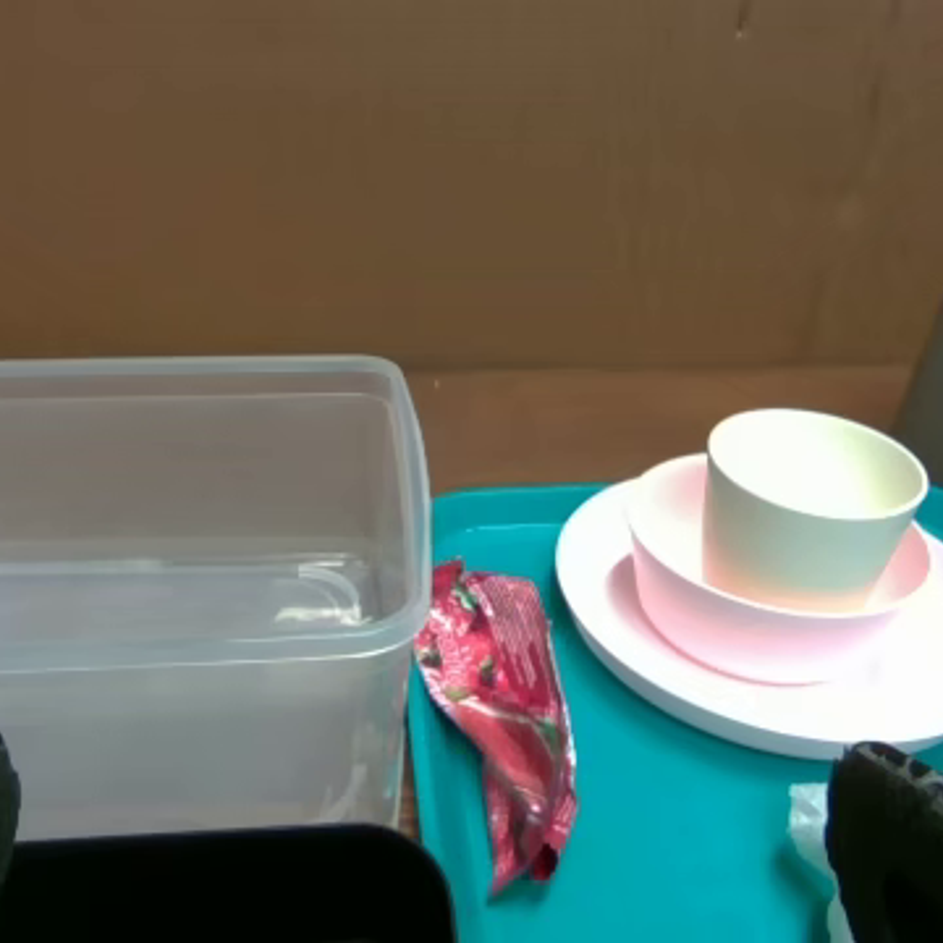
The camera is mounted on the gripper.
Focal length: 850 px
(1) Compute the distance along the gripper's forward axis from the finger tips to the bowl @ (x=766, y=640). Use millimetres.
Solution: 181
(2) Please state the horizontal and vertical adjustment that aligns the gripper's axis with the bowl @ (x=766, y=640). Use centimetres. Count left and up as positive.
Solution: -12.4, -11.9
